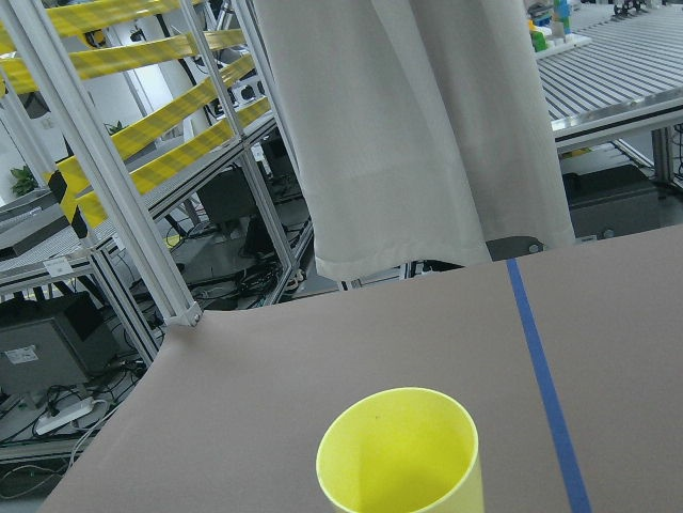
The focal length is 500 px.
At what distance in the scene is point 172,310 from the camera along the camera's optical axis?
2.163 feet

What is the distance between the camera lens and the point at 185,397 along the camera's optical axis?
0.492 metres

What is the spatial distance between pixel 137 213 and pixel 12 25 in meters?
0.231

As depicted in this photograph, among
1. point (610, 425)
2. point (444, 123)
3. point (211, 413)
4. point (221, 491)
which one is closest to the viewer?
point (610, 425)

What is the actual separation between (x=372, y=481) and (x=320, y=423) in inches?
5.72

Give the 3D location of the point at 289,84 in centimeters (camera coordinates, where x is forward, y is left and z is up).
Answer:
(70.1, 7.3, 24.5)

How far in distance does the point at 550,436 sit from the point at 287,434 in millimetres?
196

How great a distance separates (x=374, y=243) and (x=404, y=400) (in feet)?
1.685

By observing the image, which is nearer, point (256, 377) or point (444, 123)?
point (256, 377)

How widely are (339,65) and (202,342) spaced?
15.88 inches

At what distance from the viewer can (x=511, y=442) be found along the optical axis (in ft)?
1.038

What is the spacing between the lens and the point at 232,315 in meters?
0.641

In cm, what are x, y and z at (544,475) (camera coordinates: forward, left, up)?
(28.9, -11.9, -12.6)

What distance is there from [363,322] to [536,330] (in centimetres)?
17.0

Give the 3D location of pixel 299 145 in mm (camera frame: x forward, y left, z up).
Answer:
(726, 62, 165)

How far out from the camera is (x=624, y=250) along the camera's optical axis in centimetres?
46.8

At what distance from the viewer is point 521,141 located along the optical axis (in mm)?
663

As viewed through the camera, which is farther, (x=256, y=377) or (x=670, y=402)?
(x=256, y=377)

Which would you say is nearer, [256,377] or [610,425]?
[610,425]

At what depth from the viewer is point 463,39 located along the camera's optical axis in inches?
24.66

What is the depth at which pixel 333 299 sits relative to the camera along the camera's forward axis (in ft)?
1.946

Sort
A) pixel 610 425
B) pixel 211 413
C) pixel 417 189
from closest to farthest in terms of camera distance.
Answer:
1. pixel 610 425
2. pixel 211 413
3. pixel 417 189

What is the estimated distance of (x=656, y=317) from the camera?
0.376m
